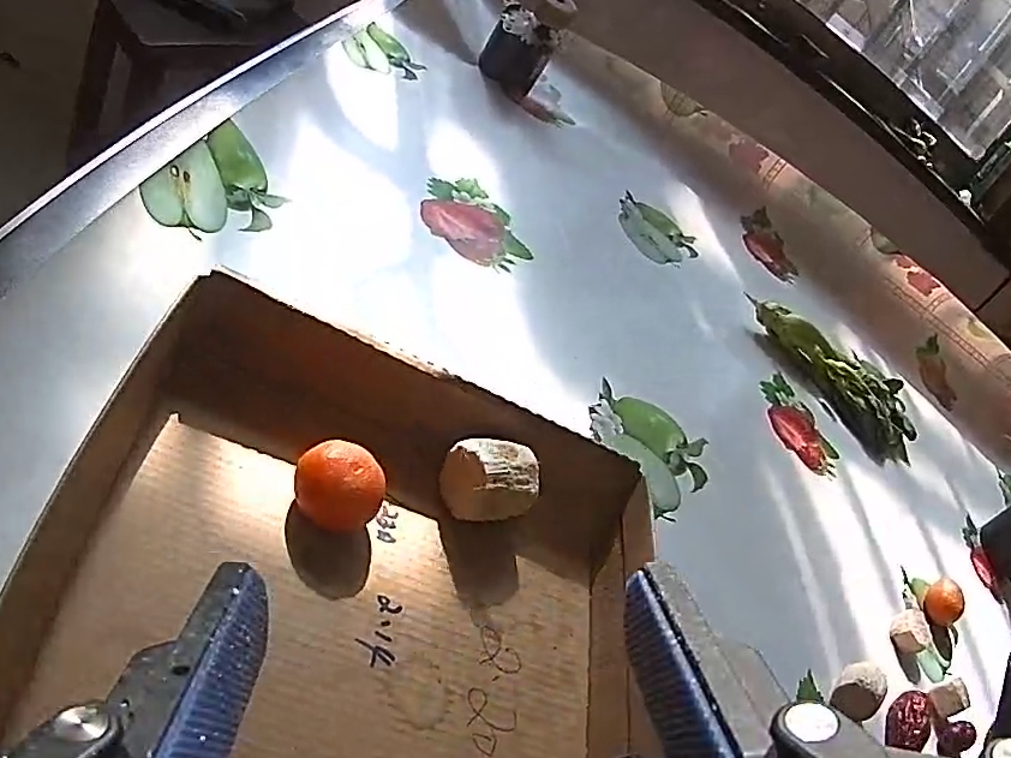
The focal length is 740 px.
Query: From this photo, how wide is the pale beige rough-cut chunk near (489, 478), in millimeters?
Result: 39
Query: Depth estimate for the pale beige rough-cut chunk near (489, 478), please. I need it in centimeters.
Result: 27
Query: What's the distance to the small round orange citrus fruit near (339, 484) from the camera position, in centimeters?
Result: 25
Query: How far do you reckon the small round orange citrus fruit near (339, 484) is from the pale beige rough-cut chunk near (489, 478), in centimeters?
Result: 6
